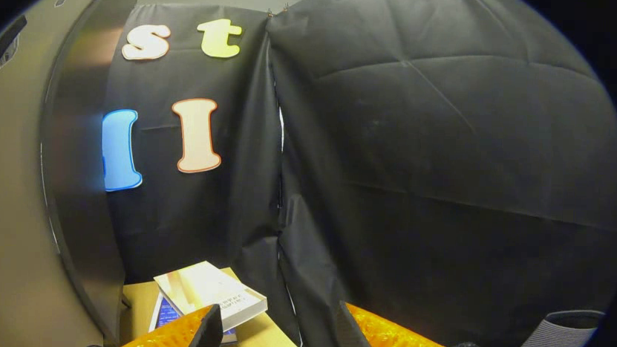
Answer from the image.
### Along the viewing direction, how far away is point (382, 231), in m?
Approx. 0.596 m.

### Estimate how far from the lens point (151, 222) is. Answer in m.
Approx. 0.621 m.

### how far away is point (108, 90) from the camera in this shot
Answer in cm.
Approx. 50.7 cm.

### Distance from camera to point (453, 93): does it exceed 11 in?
Yes.

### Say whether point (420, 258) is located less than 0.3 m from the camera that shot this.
No.

